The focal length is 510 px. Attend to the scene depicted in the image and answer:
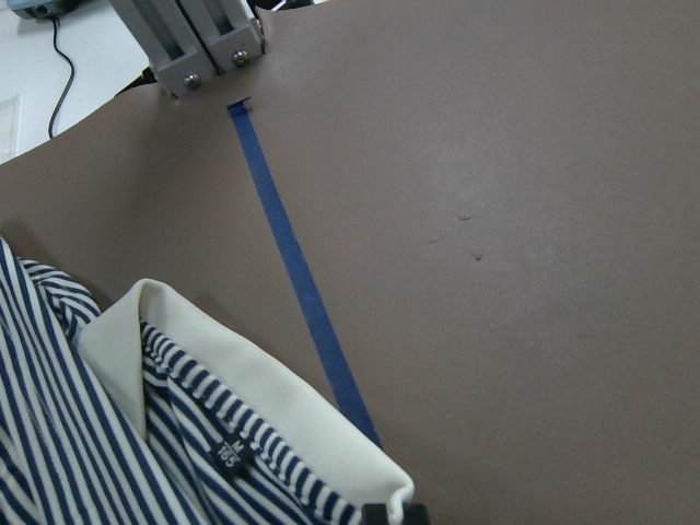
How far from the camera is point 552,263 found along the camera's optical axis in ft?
0.68

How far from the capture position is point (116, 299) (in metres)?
0.26

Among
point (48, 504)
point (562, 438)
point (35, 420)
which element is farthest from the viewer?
point (35, 420)

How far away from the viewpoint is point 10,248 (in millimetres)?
274

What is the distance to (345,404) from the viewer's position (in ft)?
0.66

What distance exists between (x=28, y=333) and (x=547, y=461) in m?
0.23

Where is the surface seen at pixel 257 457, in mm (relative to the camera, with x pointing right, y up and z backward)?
(-35, -73, -188)

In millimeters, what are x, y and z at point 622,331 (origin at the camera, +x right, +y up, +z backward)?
(101, -26, -188)

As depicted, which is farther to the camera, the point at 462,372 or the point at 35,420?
the point at 35,420

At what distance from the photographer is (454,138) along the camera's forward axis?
251 millimetres

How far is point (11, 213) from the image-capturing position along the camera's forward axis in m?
0.31

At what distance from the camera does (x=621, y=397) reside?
177mm

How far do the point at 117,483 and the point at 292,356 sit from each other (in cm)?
8.1

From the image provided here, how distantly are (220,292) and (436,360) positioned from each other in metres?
0.11

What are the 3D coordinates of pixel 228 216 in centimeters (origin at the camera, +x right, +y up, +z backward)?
(-6.4, 2.3, -26.4)

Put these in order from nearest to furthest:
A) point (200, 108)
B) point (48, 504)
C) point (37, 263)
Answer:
point (48, 504), point (37, 263), point (200, 108)

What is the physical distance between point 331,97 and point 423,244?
11.3cm

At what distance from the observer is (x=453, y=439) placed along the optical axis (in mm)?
185

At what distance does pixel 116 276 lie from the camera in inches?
10.36

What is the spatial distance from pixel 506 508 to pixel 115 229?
0.775 ft

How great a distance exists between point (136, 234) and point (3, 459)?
120 millimetres

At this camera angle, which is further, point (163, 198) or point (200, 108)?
point (200, 108)

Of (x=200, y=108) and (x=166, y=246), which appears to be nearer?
(x=166, y=246)
